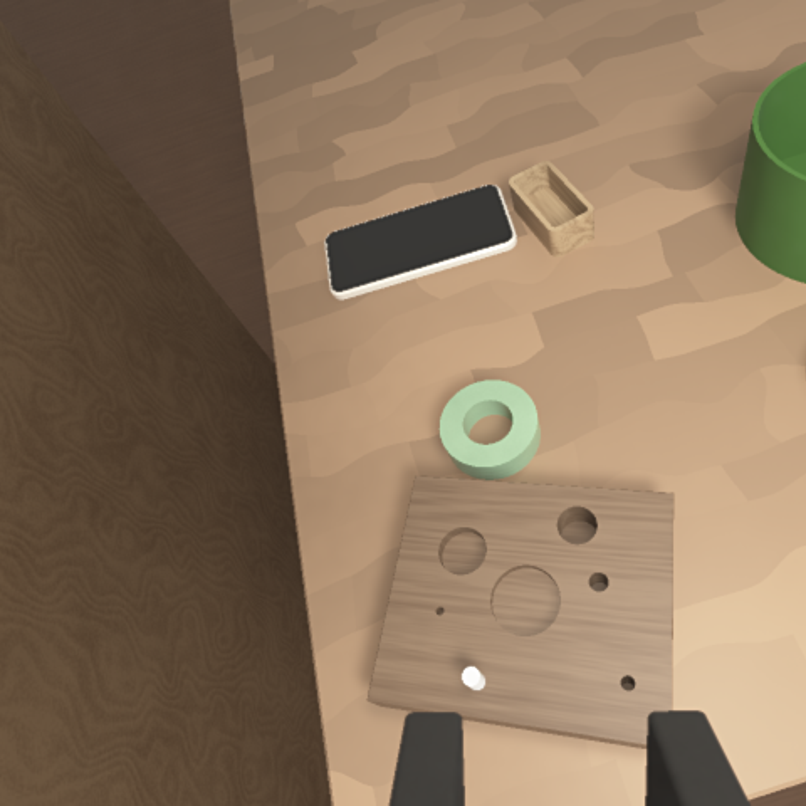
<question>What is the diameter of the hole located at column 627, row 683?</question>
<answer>0.7 centimeters</answer>
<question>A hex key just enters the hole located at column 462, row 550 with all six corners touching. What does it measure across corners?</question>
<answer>2.7 centimeters</answer>
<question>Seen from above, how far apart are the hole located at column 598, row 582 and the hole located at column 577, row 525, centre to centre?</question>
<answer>3.3 centimeters</answer>
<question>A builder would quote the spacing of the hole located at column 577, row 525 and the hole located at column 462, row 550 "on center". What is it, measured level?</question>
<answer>6.5 centimeters</answer>
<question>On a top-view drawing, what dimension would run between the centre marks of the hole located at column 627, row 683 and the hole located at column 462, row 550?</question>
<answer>10.8 centimeters</answer>
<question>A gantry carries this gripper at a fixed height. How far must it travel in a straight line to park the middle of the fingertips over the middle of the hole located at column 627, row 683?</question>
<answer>4.8 centimeters</answer>
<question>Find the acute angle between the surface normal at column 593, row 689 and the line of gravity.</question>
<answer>0°</answer>
